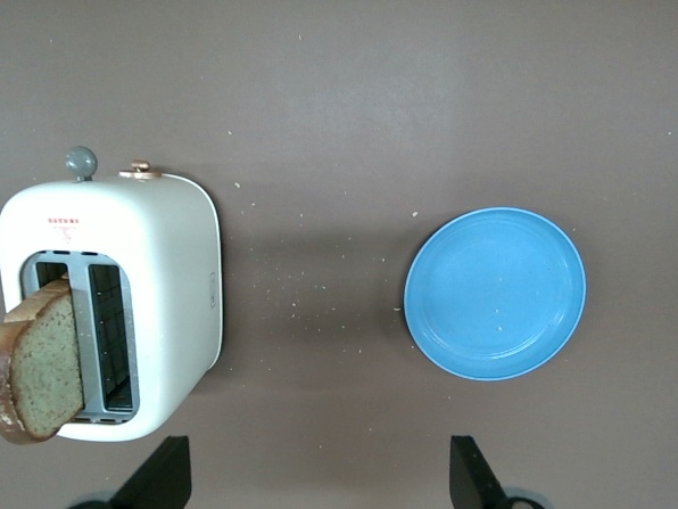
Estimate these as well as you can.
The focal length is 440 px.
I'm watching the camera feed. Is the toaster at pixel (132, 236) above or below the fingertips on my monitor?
above
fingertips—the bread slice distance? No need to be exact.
around 26 cm
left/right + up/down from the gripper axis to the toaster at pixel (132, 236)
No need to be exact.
left: 16 cm, up: 8 cm
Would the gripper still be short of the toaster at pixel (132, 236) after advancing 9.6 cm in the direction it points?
yes
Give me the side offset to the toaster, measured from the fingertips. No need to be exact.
left: 16 cm
